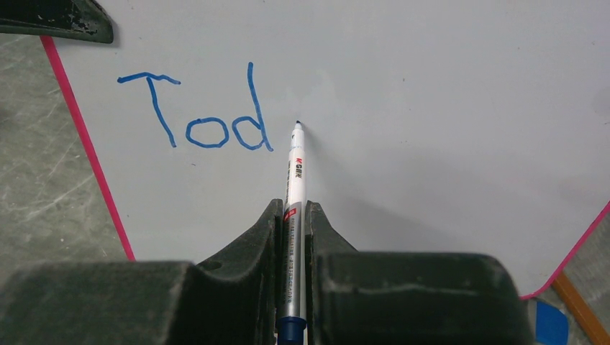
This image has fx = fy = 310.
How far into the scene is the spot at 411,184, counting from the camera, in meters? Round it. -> 0.25 m
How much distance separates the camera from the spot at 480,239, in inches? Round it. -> 11 in
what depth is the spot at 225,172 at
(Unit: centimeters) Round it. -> 23 cm
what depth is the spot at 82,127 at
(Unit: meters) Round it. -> 0.21 m
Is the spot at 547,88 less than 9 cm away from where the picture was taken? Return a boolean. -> False
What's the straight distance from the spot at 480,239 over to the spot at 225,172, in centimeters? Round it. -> 23 cm
